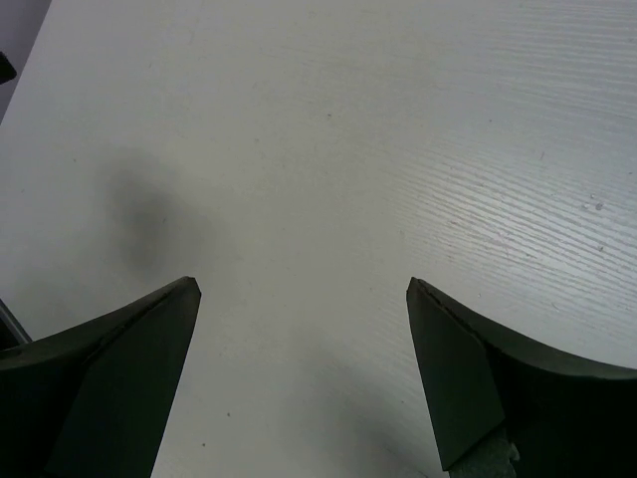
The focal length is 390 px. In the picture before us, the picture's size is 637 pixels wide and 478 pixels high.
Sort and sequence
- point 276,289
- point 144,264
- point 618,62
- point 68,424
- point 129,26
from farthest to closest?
point 129,26, point 144,264, point 276,289, point 618,62, point 68,424

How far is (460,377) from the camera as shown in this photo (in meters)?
0.10

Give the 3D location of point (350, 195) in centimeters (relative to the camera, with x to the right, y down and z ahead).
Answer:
(2.3, -3.5, 27.9)

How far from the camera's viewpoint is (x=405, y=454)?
230 mm

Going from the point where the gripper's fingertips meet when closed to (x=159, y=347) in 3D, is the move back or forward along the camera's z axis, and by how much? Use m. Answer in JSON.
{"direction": "back", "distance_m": 0.036}

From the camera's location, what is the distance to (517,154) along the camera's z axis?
0.752 ft

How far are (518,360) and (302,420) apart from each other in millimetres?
221

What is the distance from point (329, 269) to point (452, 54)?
0.550ft

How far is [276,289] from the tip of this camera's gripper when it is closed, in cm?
14.9

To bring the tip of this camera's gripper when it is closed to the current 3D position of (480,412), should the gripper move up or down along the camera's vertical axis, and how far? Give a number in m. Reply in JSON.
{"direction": "down", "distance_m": 0.021}

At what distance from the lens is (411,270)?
24.8 centimetres

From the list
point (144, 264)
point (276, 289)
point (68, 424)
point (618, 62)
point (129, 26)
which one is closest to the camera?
point (68, 424)

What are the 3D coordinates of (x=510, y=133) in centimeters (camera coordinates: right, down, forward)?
(11.5, -6.7, 23.3)

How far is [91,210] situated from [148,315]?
0.40 m

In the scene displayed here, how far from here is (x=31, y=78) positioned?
0.58 metres

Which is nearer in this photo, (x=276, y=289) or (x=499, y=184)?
(x=499, y=184)

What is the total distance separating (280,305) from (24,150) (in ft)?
1.64

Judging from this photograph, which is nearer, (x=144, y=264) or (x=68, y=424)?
(x=68, y=424)

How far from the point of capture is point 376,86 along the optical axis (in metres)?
0.28

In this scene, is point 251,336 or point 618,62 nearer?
point 618,62

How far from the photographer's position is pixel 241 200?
0.33m

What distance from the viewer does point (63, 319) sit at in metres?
0.42

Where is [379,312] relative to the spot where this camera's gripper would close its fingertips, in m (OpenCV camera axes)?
(0.046, 0.027, 0.104)

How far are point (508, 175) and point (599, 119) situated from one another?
0.05 metres

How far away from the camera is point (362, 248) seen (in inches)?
10.50

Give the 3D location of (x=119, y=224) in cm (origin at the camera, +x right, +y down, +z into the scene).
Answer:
(-20.8, -2.1, 40.5)

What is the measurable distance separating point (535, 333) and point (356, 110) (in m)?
0.19
